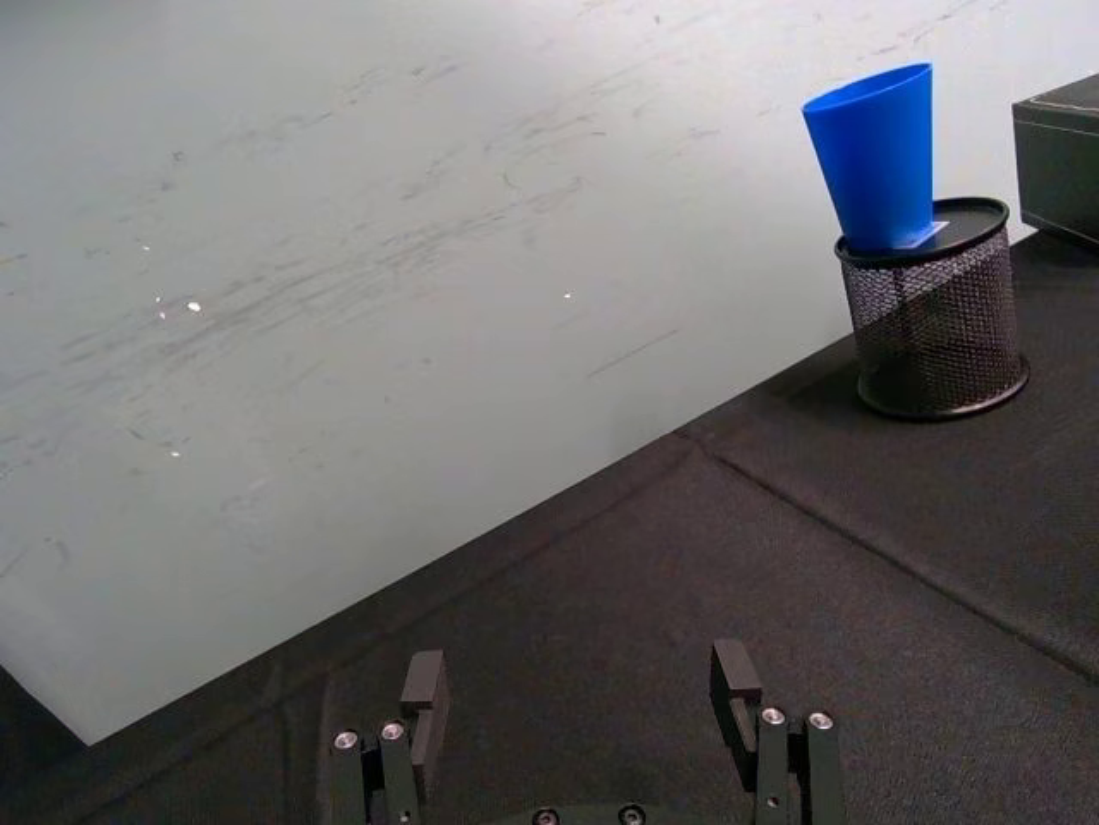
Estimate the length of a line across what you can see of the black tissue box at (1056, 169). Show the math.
Actual span ≈ 10.2 cm
Edge pixels: (1056, 90), (1056, 232)
Apparent span = 232 - 90 = 142 px
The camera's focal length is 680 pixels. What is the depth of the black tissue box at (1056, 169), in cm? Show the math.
Distance from the camera = focal length * actual span / apparent span = 680 * 10.2 / 142 = 48.8 cm
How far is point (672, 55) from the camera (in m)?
0.66
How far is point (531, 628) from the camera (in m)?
0.35
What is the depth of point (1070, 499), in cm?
29.5
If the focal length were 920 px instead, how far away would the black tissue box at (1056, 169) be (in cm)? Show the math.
Distance from the camera = focal length * actual span / apparent span = 920 * 10.2 / 142 = 66.1 cm
